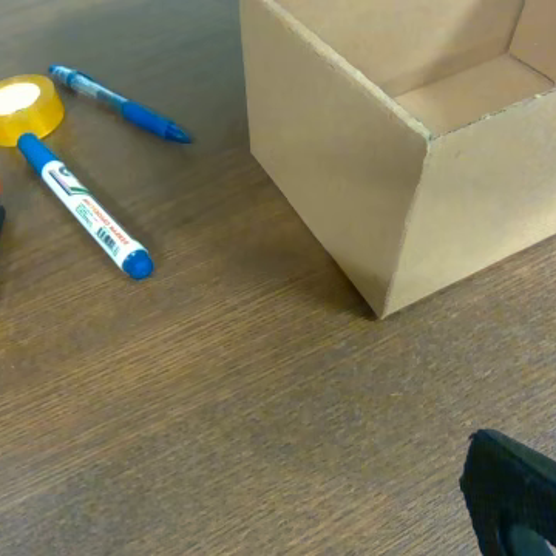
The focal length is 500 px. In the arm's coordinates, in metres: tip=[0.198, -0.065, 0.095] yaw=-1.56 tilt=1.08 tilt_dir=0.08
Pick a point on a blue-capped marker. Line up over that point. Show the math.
Blue-capped marker: at (127, 254)
Spot straight below the gripper: (255, 542)
Gap right in the image ≈ -0.060 m
Gap up in the image ≈ 0.126 m
Image right, in the arm's axes = (cos(yaw), sin(yaw)) = (cos(-1.56), sin(-1.56)) = (0.011, -1.000)
Image up, in the arm's axes = (-sin(yaw), cos(yaw)) = (1.000, 0.011)
Move = gap right · image right + gap up · image up = -0.060 · (0.011, -1.000) + 0.126 · (1.000, 0.011) = (0.125, 0.061) m
New position = tip + move = (0.198, -0.065) + (0.125, 0.061) = (0.323, -0.004) m
Distance to move = √(0.125² + 0.061²) = 0.139 m
Lined up to begin with (within 0.02 m)? 0.139 ≥ 0.02, so no
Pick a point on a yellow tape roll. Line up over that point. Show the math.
Yellow tape roll: at (17, 107)
Spot straight below the gripper: (255, 542)
Gap right in the image ≈ -0.146 m
Gap up in the image ≈ 0.248 m
Image right, in the arm's axes = (cos(yaw), sin(yaw)) = (cos(-1.56), sin(-1.56)) = (0.011, -1.000)
Image up, in the arm's axes = (-sin(yaw), cos(yaw)) = (1.000, 0.011)
Move = gap right · image right + gap up · image up = -0.146 · (0.011, -1.000) + 0.248 · (1.000, 0.011) = (0.246, 0.149) m
New position = tip + move = (0.198, -0.065) + (0.246, 0.149) = (0.444, 0.084) m
Distance to move = √(0.246² + 0.149²) = 0.288 m
Lined up to begin with (within 0.02 m)? 0.288 ≥ 0.02, so no
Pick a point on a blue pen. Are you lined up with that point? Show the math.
Blue pen: at (68, 76)
Spot straight below the gripper: (255, 542)
Gap right in the image ≈ -0.125 m
Gap up in the image ≈ 0.293 m
Image right, in the arm's axes = (cos(yaw), sin(yaw)) = (cos(-1.56), sin(-1.56)) = (0.011, -1.000)
Image up, in the arm's axes = (-sin(yaw), cos(yaw)) = (1.000, 0.011)
Move = gap right · image right + gap up · image up = -0.125 · (0.011, -1.000) + 0.293 · (1.000, 0.011) = (0.292, 0.128) m
New position = tip + move = (0.198, -0.065) + (0.292, 0.128) = (0.490, 0.063) m
Distance to move = √(0.292² + 0.128²) = 0.319 m
Lined up (within 0.02 m)? 0.319 ≥ 0.02, so no
